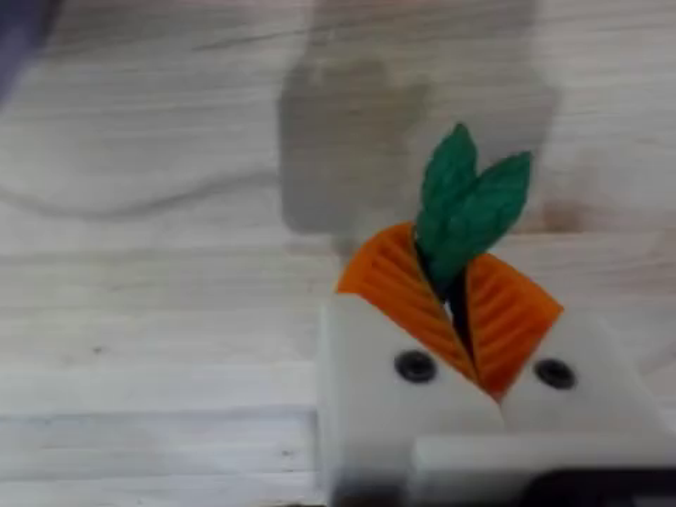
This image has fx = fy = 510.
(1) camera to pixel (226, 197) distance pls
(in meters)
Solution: 0.227 m
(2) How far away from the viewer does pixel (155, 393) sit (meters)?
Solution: 0.298 m
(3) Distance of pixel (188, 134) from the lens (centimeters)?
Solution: 20.9 cm
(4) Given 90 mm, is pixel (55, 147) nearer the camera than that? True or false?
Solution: false
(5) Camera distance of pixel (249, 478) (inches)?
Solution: 13.8 in
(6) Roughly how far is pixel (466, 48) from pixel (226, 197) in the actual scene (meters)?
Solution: 0.115 m
